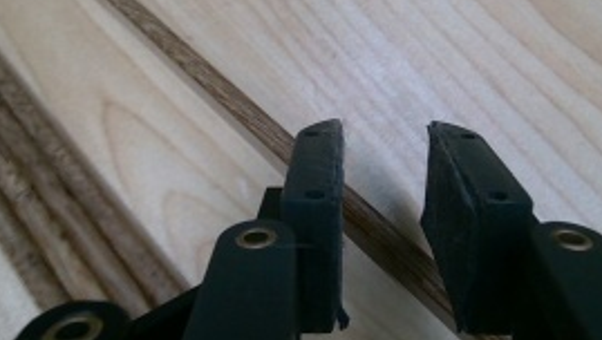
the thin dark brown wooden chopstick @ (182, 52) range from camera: 0.13 m
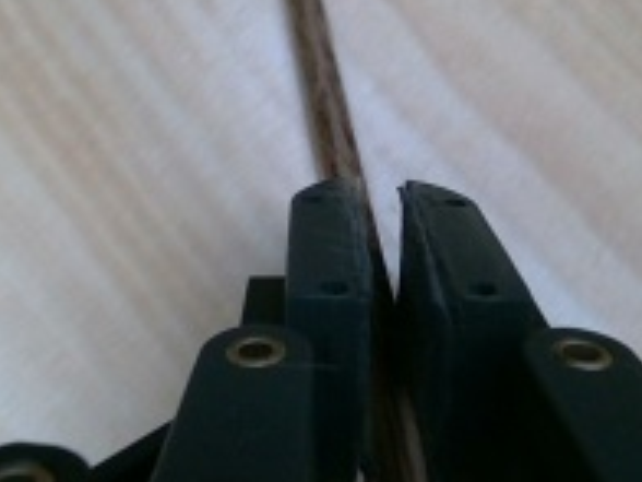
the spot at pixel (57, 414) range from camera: 0.10 m
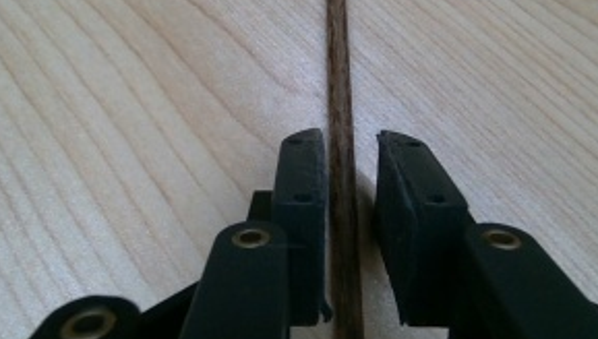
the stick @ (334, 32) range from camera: 0.13 m
